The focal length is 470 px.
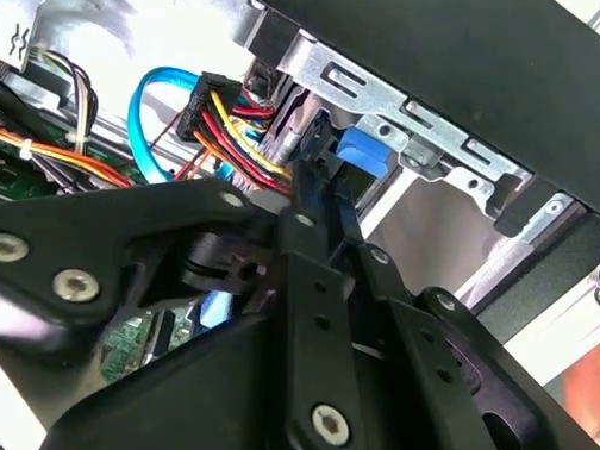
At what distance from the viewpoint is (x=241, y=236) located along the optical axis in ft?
0.352

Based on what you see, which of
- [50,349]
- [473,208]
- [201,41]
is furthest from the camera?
[201,41]

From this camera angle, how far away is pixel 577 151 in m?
0.134

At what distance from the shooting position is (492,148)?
13.7cm

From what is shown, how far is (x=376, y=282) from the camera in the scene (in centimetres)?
11.5

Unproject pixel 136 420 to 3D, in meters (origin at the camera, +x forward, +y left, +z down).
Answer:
(0.060, 0.021, 0.025)

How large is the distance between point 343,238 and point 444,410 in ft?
0.202

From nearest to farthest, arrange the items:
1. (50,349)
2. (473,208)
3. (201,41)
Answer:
(50,349) → (473,208) → (201,41)

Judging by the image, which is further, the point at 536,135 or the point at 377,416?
the point at 536,135

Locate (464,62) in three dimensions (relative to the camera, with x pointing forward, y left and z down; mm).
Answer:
(120, -41, -41)

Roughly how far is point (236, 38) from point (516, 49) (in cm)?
7.0

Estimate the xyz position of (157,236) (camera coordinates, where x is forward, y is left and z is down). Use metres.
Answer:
(0.090, 0.028, 0.002)

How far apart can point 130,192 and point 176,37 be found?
215 millimetres

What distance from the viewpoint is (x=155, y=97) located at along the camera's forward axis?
298 mm

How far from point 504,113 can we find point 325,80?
4.8cm

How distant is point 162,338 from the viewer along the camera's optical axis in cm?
32.6

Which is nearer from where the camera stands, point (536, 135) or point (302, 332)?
point (302, 332)

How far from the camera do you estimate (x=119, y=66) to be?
0.943ft

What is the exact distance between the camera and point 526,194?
14.7 cm

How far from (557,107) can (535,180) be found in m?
0.024

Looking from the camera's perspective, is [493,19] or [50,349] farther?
[493,19]

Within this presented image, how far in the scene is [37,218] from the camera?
0.076 meters

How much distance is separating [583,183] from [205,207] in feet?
0.361
